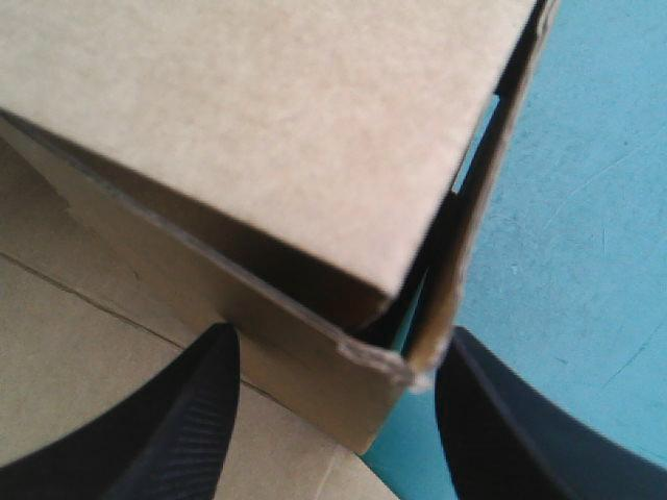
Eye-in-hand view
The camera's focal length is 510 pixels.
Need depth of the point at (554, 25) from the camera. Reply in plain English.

Maybe 29.7 cm.

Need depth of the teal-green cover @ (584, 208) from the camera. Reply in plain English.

Maybe 26.7 cm.

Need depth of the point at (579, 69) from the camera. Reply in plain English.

Maybe 28.8 cm.

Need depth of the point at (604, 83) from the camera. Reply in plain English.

Maybe 28.5 cm.

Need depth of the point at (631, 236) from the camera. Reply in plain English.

Maybe 26.1 cm.

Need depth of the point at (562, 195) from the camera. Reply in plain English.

Maybe 27.0 cm.

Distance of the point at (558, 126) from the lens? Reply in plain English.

Roughly 28.0 cm from the viewpoint.

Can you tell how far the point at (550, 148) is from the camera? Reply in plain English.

27.7 cm, roughly.

